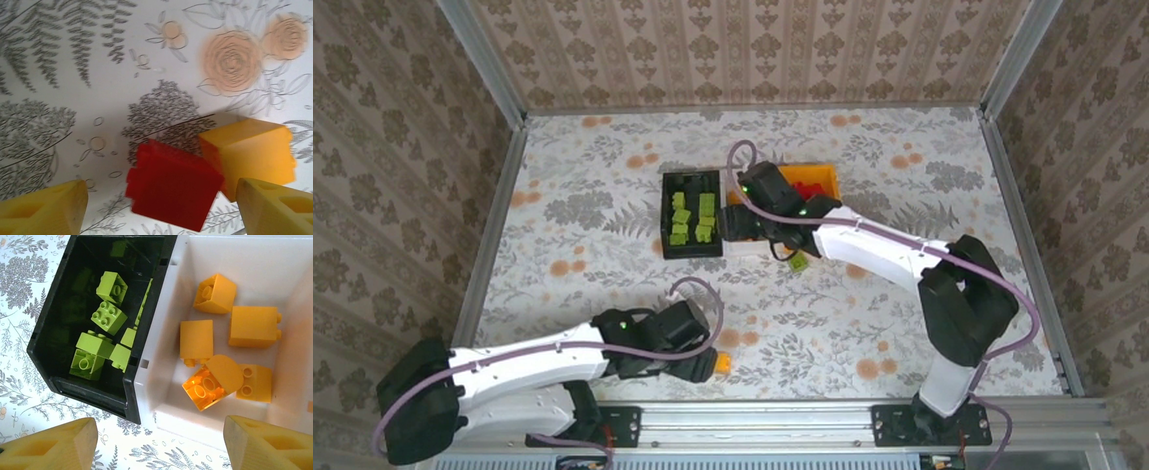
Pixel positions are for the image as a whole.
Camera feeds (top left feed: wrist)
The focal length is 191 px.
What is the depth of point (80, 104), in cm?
11.2
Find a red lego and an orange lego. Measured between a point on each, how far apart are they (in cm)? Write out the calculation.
Red lego: at (171, 188), depth ≈ 9.2 cm
Orange lego: at (249, 154), depth ≈ 9.9 cm
Offset across the image ≈ 4.4 cm
Depth offset = 9.9 - 9.2 = 0.7 cm
Total distance = sqrt(offset across the image^2 + depth offset^2) = sqrt(4.4^2 + 0.7^2) = 4.5 cm
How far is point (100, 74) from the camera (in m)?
0.111
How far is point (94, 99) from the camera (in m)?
0.112
